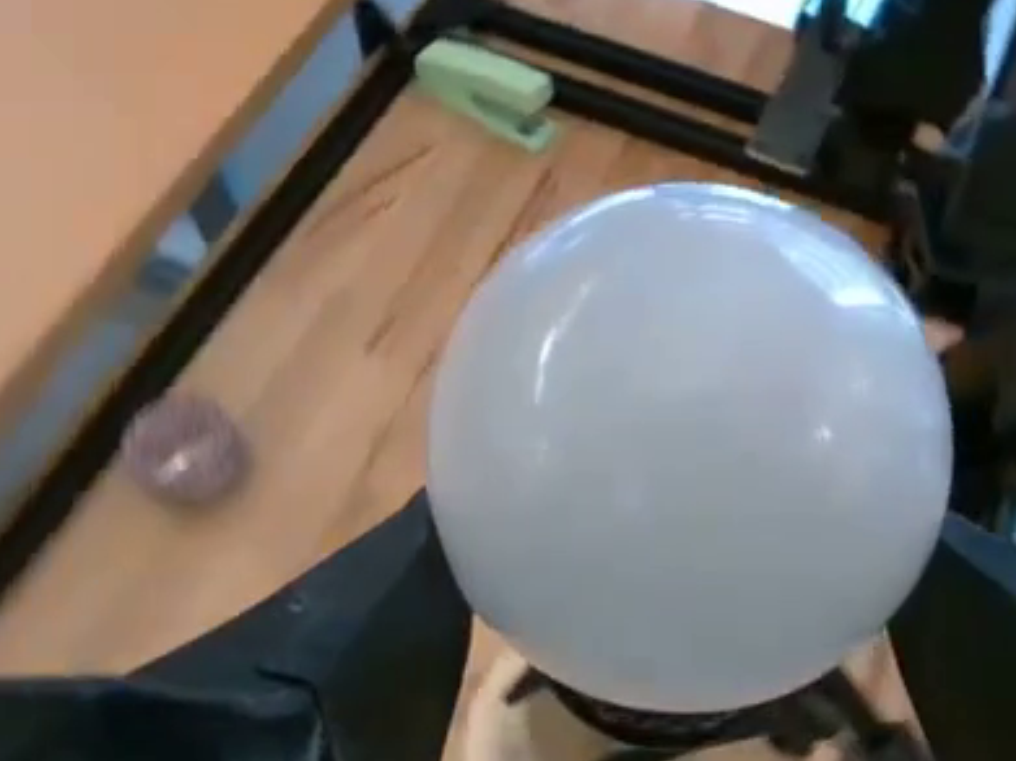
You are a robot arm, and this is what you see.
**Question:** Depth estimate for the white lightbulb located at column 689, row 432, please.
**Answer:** 0.08 m

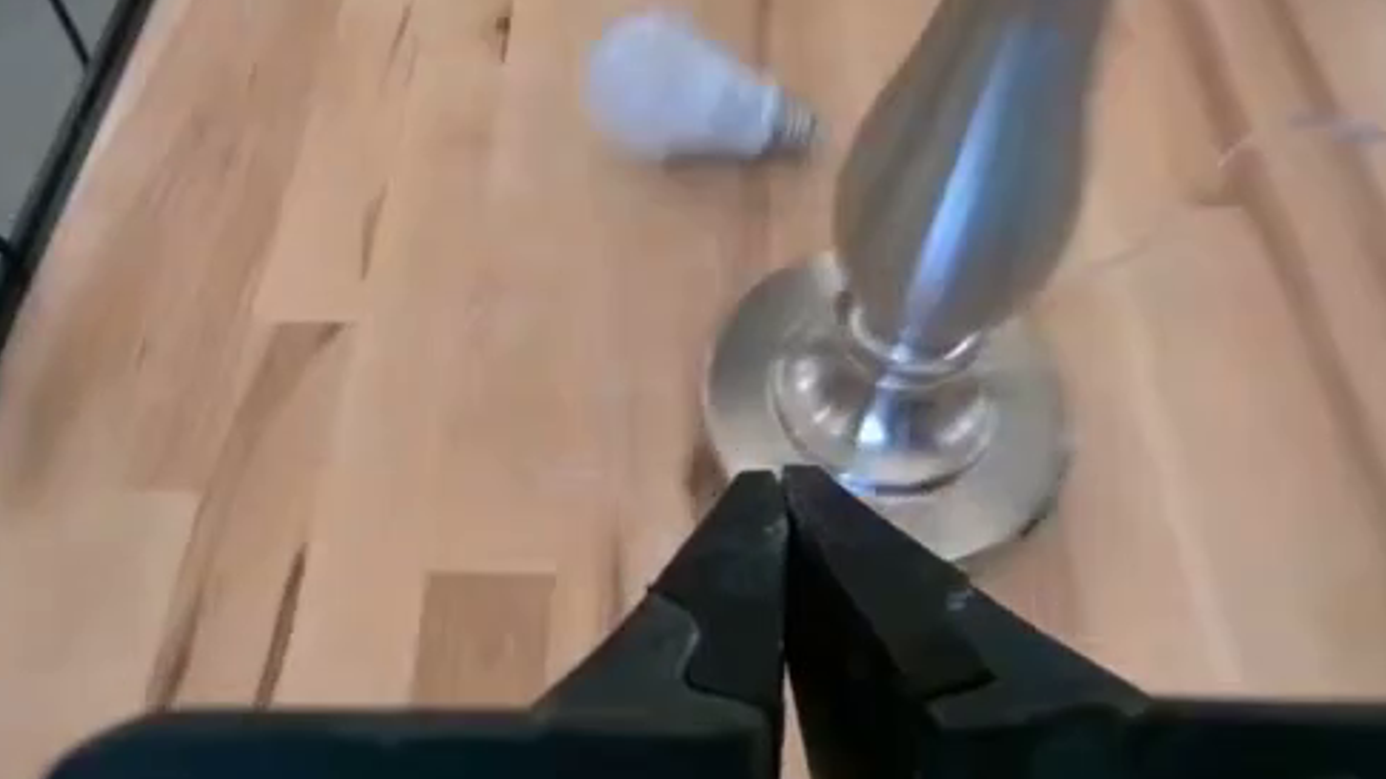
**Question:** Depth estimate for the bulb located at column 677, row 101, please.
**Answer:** 0.40 m

